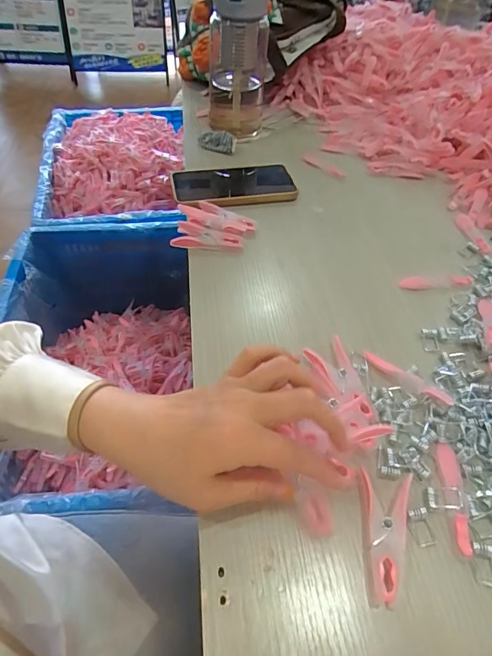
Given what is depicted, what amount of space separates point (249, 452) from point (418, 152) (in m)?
0.524

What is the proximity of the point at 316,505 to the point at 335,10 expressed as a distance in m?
0.777

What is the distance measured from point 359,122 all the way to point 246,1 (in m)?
0.276

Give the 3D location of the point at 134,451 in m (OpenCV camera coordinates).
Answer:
(-0.069, 0.076, 0.261)

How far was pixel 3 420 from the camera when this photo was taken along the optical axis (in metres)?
0.297

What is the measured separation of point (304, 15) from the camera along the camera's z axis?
0.674 m

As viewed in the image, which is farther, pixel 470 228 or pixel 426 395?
pixel 470 228

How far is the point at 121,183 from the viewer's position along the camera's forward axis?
1095 mm

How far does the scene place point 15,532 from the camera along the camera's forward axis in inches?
16.76

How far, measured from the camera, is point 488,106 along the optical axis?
60.2 centimetres

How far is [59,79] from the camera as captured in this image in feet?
7.525

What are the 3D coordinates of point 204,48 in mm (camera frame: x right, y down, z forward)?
(-71, -474, 676)

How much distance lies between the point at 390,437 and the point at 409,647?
124mm

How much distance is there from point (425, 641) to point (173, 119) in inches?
60.13

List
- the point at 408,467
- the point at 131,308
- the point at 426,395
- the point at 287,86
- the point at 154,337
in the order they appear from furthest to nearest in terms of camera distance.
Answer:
the point at 131,308 → the point at 154,337 → the point at 287,86 → the point at 426,395 → the point at 408,467

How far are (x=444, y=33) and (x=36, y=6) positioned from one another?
236.3 cm

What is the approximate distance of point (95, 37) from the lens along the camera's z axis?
2.209 meters

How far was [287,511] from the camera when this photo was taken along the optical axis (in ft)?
0.943

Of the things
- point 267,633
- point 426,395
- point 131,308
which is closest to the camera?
point 267,633

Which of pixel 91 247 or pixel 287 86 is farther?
pixel 91 247

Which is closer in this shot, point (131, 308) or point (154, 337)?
point (154, 337)

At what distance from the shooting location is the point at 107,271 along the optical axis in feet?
3.452

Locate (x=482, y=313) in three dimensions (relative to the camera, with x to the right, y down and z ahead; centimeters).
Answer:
(23.0, -1.6, 41.3)
